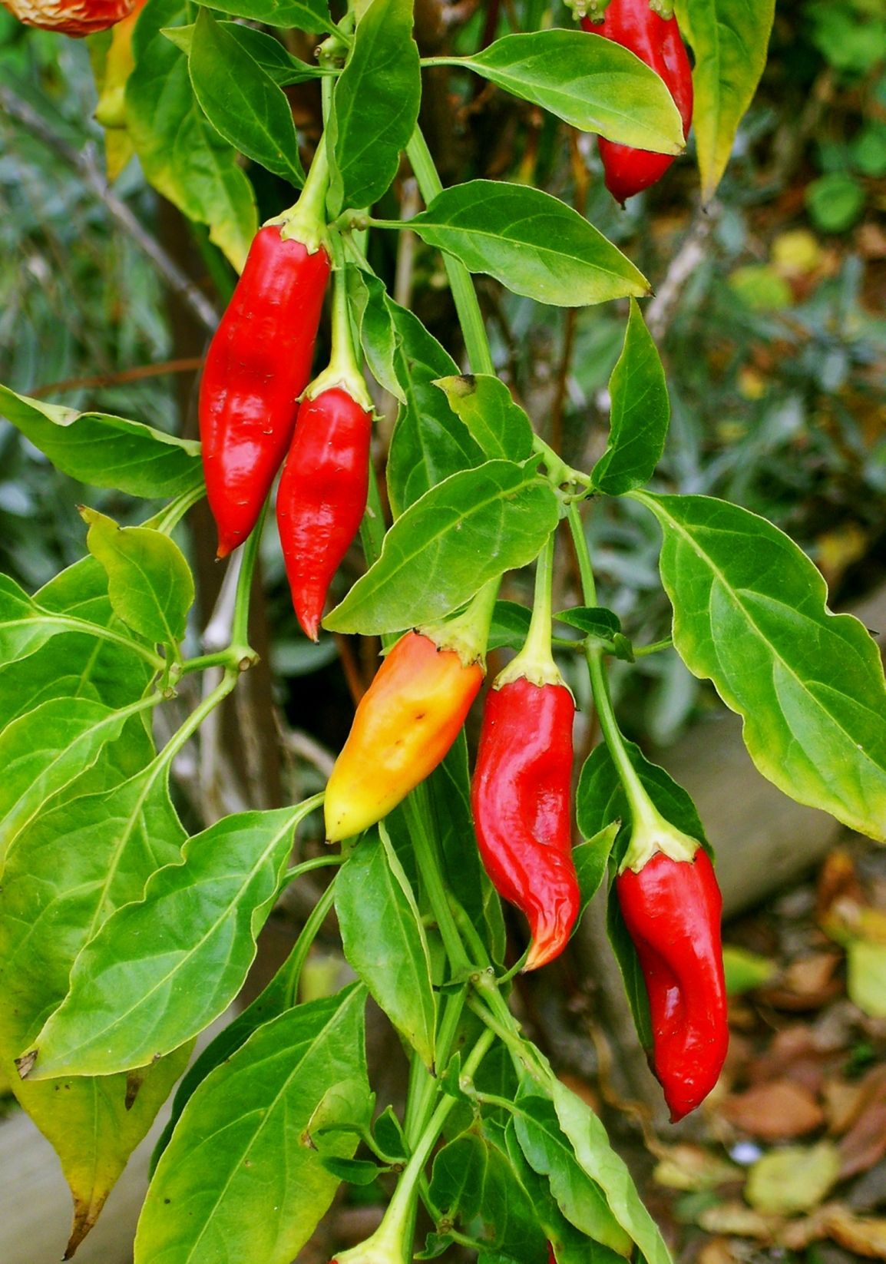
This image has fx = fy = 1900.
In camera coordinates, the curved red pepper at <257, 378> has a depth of four hundred forty-seven millimetres.
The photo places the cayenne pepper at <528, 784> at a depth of four hundred forty-two millimetres.
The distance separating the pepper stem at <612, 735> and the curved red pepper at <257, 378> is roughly one hundred nineteen millimetres.
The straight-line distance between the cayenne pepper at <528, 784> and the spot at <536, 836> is thirteen millimetres.
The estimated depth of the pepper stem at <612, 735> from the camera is four hundred fifty-four millimetres.
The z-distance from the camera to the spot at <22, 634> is four hundred sixty-five millimetres.
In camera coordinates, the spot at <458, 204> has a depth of four hundred forty millimetres.
